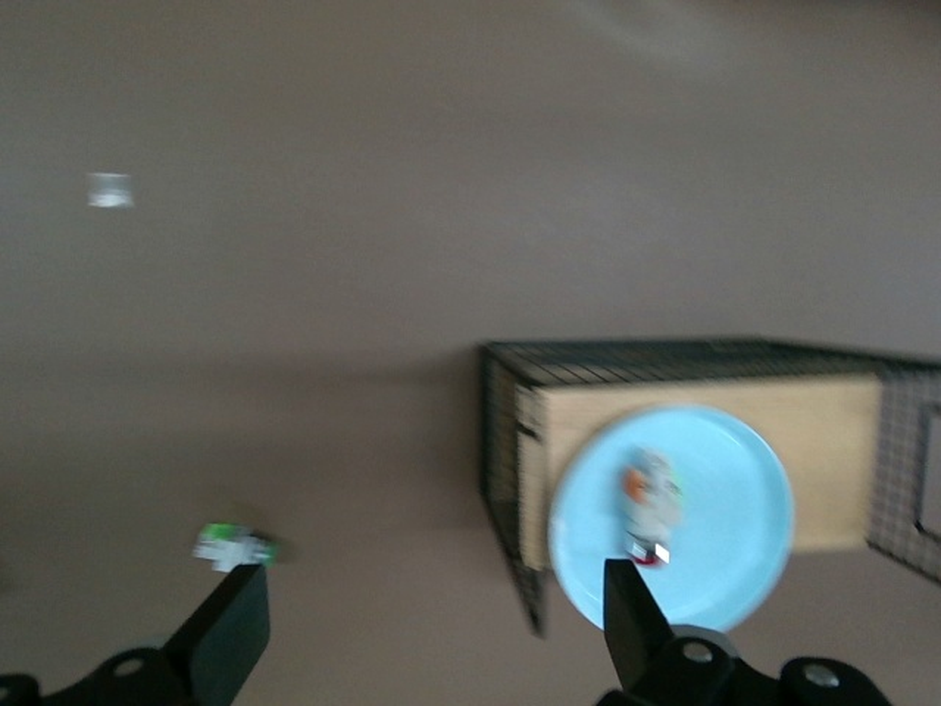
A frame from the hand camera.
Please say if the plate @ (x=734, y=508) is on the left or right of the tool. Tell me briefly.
For the plate @ (x=734, y=508), it's right.
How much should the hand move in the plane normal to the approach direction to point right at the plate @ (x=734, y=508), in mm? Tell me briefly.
It's 209 millimeters right and 75 millimeters down.
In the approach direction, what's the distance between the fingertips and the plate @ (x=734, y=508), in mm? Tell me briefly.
Something like 265 millimeters.
